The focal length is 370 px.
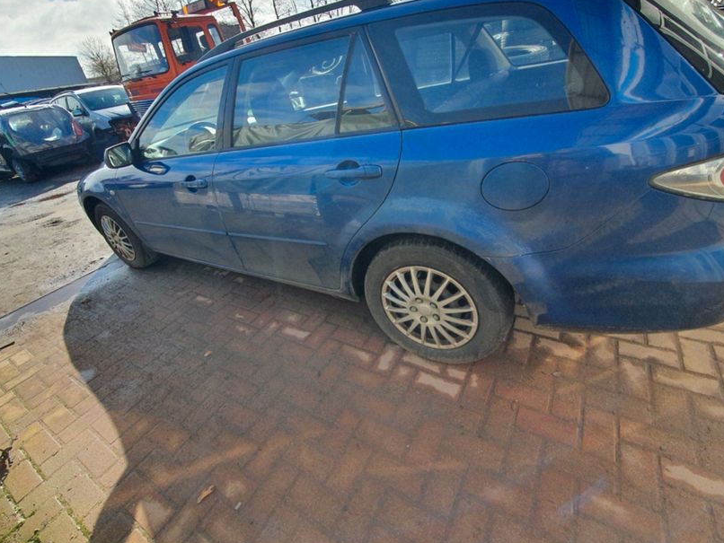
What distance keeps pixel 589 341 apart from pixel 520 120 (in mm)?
1437

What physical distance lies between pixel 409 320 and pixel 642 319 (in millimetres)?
1082

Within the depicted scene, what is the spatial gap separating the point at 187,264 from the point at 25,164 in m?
8.12

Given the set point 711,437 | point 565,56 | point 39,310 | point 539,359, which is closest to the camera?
point 565,56

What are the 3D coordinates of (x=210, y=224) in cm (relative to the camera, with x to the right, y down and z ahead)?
(-111, -35, 269)

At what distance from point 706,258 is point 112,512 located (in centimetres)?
276

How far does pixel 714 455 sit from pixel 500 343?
3.01 feet

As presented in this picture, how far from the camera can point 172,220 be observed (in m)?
2.95

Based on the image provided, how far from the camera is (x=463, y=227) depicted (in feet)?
5.45

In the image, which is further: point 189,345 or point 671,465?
point 189,345

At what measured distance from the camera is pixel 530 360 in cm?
214

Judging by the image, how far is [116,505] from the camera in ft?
5.90

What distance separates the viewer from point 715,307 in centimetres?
149

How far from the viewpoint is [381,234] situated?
1909mm

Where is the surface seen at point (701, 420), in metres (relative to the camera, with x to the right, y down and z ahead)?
(1.53, 0.67, 1.73)

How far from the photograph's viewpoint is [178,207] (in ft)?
9.21

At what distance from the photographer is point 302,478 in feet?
5.83

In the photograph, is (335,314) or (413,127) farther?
(335,314)

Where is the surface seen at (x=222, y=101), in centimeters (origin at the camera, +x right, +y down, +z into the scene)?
(-91, -111, 236)

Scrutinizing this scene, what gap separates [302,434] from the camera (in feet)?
6.46

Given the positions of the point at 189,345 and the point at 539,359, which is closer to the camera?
the point at 539,359

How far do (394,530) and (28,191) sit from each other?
1099 cm

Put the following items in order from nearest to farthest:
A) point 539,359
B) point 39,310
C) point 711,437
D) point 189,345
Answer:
point 711,437 → point 539,359 → point 189,345 → point 39,310
